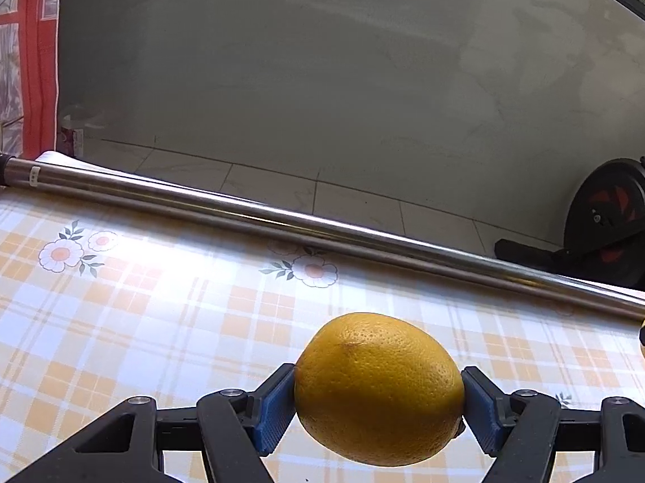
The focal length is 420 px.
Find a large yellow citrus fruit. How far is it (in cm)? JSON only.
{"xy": [377, 389], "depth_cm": 12.0}
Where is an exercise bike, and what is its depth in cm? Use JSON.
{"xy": [628, 226], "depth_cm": 110.2}
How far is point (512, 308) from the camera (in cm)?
41.8
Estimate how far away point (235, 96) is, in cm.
121.8
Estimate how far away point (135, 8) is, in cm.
97.0
